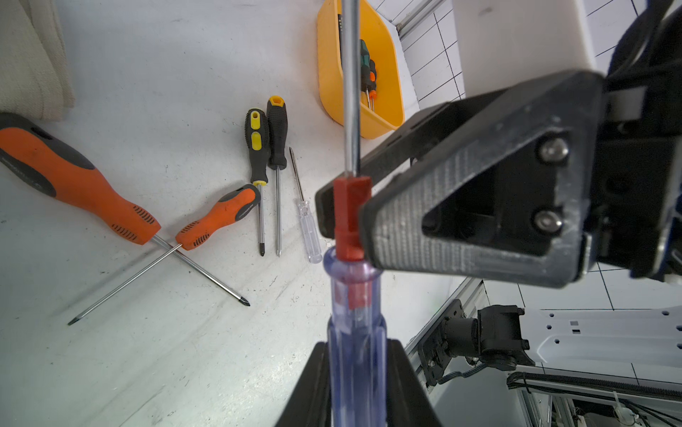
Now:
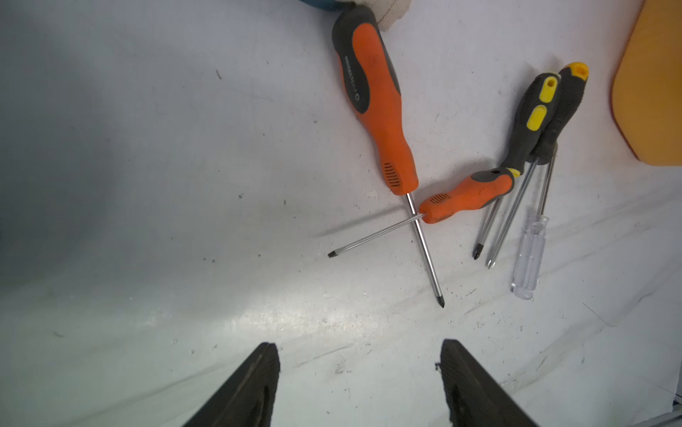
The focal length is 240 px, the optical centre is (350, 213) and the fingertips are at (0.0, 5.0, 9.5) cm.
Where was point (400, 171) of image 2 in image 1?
[128, 226]
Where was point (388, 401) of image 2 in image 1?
[231, 408]
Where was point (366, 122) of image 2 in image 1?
[68, 201]
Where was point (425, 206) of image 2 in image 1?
[178, 239]
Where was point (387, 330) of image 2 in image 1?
[199, 354]
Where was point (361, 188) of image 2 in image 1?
[102, 254]
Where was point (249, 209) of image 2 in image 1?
out of view
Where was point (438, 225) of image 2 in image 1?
[203, 247]
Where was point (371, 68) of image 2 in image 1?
[34, 160]
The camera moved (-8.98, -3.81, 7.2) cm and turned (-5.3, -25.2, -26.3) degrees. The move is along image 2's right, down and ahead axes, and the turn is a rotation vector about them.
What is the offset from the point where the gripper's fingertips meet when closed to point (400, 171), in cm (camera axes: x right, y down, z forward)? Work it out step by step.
Same point in image 1: (128, 226)
Lens distortion: small
With the camera's turn undone = (128, 226) rotated by (5.3, 25.2, 26.3) degrees = (287, 146)
Parallax in x = 287 − 400 = -113 px
Pixels from centre = 287 − 350 = -63 px
Depth = (focal length × move right − pixels from centre × move ahead) / parallax = (240 × (-8.98) − (-63) × 7.2) / (-113) = (-2155.2 − (-453.6)) / (-113) = -1701.6 / (-113) = 15.1 cm
Right of the camera = (x − centre x) × depth / focal length = (400 − 350) × 15.1 / 240 = 3.1 cm
Down from the camera = (y − centre y) × depth / focal length = (171 − 213) × 15.1 / 240 = -2.6 cm
From the fingertips = (right, down, depth) − fingertips = (3.1, -2.6, 15.1) − (0.0, 5.0, 9.5) = (3.1, -7.6, 5.6) cm
If I closed now, would that point be between the fingertips? no
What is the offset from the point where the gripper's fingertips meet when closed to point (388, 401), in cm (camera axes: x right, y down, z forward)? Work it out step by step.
Same point in image 1: (231, 408)
Lens distortion: small
With the camera's turn undone = (231, 408) rotated by (5.3, 25.2, 26.3) degrees = (292, 312)
Parallax in x = 292 − 388 = -96 px
Pixels from centre = 292 − 350 = -58 px
Depth = (focal length × move right − pixels from centre × move ahead) / parallax = (240 × (-8.98) − (-58) × 7.2) / (-96) = (-2155.2 − (-417.6)) / (-96) = -1737.6 / (-96) = 18.1 cm
Right of the camera ≈ 2.9 cm
Down from the camera ≈ 13.3 cm
From the fingertips = (right, down, depth) − fingertips = (2.9, 13.3, 18.1) − (0.0, 5.0, 9.5) = (2.9, 8.3, 8.6) cm
If I closed now, would that point be between the fingertips? no
